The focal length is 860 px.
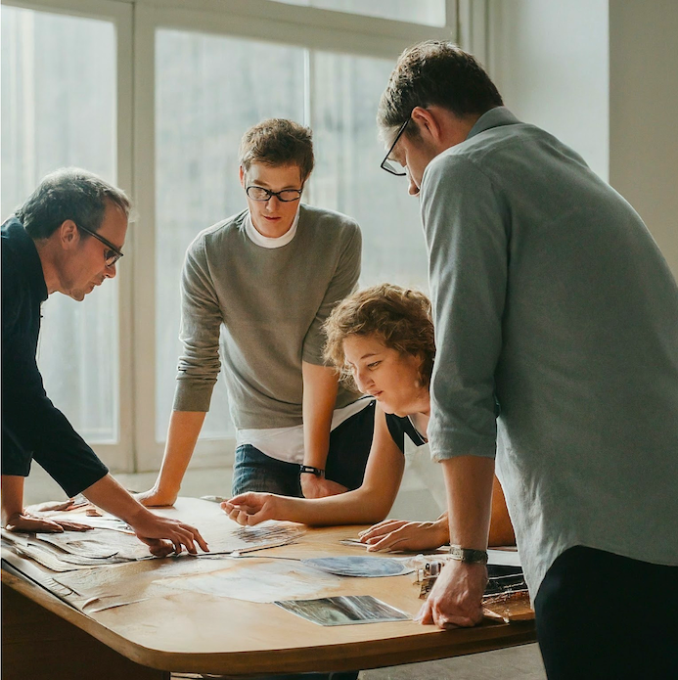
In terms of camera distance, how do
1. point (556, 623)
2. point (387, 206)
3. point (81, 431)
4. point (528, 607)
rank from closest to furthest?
point (556, 623) → point (528, 607) → point (81, 431) → point (387, 206)

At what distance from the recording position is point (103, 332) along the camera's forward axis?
142 inches

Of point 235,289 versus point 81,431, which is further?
point 81,431

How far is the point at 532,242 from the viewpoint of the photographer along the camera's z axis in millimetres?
1176

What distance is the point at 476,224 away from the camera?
3.86 ft

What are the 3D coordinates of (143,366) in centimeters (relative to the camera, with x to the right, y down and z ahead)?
(-83, 11, 364)

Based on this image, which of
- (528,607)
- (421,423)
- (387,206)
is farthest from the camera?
(387,206)

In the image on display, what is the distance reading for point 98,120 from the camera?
140 inches

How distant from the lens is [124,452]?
362cm

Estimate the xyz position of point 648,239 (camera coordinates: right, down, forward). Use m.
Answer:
(0.44, -0.14, 1.22)

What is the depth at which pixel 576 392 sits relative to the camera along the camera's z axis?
112 centimetres

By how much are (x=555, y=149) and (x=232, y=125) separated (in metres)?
2.78

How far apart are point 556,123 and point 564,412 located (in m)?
3.03

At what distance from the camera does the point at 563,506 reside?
1107mm

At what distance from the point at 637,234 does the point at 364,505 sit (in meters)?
1.11

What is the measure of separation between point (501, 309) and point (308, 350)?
136 centimetres

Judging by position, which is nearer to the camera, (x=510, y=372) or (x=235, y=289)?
(x=510, y=372)

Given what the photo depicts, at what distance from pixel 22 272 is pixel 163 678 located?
90cm

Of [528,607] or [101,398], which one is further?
[101,398]

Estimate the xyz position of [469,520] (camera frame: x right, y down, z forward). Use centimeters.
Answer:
(18, 24, 117)

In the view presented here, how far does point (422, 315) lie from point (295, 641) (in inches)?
39.5

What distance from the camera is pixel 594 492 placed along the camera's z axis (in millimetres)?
1099

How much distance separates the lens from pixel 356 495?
6.93 feet
